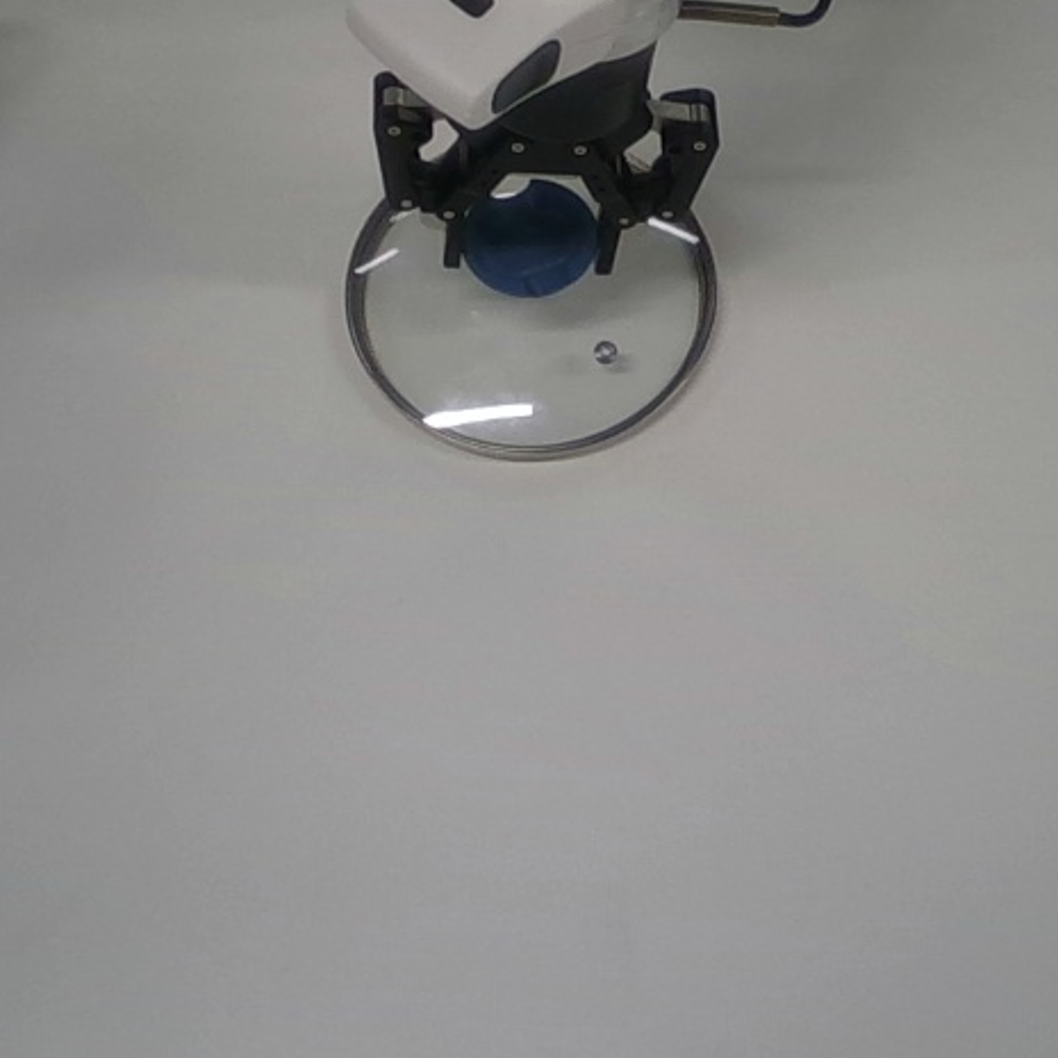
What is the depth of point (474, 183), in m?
0.836
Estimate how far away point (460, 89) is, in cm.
69.3
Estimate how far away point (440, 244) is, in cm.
88.9
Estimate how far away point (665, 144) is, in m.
0.840
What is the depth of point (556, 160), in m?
0.836
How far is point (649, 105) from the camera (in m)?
0.827
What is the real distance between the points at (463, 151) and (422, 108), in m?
0.038
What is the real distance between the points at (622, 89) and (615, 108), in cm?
1.1
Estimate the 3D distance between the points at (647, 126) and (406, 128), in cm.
9.7
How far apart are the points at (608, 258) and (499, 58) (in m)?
0.212
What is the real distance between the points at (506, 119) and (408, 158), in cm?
6.4
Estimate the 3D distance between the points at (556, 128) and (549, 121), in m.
0.005
